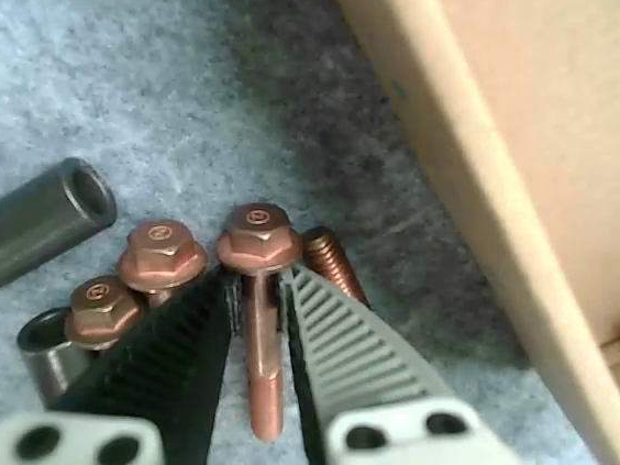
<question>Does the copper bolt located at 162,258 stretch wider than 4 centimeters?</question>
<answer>no</answer>
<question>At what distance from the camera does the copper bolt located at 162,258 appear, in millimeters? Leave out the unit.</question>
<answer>111</answer>
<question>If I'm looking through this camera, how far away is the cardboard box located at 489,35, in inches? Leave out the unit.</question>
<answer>4.0</answer>
